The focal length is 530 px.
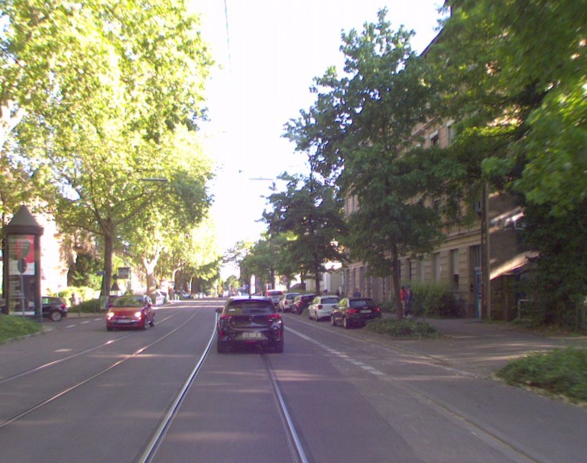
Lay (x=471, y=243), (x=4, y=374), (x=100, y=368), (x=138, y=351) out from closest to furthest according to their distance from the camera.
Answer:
(x=4, y=374)
(x=100, y=368)
(x=138, y=351)
(x=471, y=243)

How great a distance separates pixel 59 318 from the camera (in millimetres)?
28926

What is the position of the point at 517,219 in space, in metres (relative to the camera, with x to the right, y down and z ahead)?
(8.60, -0.39, 20.94)

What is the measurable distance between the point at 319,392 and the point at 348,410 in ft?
4.00

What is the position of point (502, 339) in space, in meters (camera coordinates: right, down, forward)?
(6.45, 3.33, 16.45)

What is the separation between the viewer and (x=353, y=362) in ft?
37.8

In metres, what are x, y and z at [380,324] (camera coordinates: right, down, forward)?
(3.37, 3.59, 20.59)

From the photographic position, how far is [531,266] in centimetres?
2024

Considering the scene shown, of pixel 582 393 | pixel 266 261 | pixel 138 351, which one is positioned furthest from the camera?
pixel 266 261

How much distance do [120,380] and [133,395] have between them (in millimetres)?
1448

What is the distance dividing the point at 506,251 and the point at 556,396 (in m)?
18.0

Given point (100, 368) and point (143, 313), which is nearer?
point (100, 368)

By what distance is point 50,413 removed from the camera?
254 inches

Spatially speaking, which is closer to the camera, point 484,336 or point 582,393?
point 582,393

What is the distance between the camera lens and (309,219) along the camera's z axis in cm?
3663

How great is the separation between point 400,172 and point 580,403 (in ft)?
51.7

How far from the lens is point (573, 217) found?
17.8m

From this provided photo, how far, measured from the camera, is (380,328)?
20055 millimetres

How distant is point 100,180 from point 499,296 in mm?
28962

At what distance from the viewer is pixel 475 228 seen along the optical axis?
76.2ft

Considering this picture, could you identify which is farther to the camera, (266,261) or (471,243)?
(266,261)

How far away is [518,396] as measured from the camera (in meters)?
7.66

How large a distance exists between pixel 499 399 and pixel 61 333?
60.2 ft
